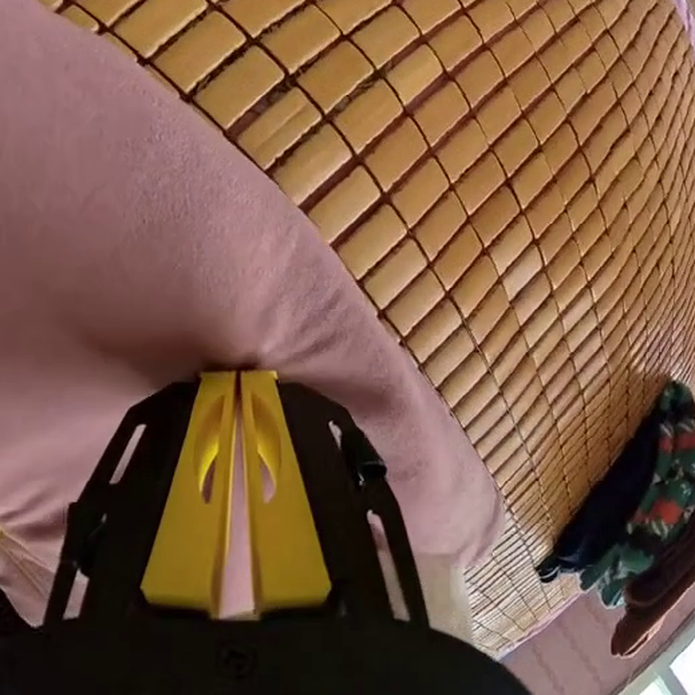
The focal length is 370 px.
(1) Using depth, how far is the spot at column 350, row 109 from the spot at column 358, row 559? Tell me briefly.
Solution: About 15.8 centimetres, straight-line.
(2) The spot at column 221, row 663 is how far from the camera? Tell me briefly.
Solution: That's 3.9 centimetres.
(3) Depth of the spot at column 350, row 109 from the viewer? Tell me briefly.
Solution: I'd estimate 14.1 centimetres.
(4) Which is closer: the spot at column 36, row 289, the spot at column 293, row 544? Tell me briefly.
Solution: That would be the spot at column 293, row 544.
(5) What's the range from the camera to the spot at column 193, row 525? Tell me briefly.
Solution: Around 6.3 centimetres.
(6) How far into the scene is the spot at column 34, row 156, counting from the camera? Tell me briefly.
Solution: That's 7.8 centimetres.
(7) I'm wondering how far the spot at column 36, row 289 is from the spot at column 34, row 156. Tell me briefly.
Solution: That's roughly 4.5 centimetres.
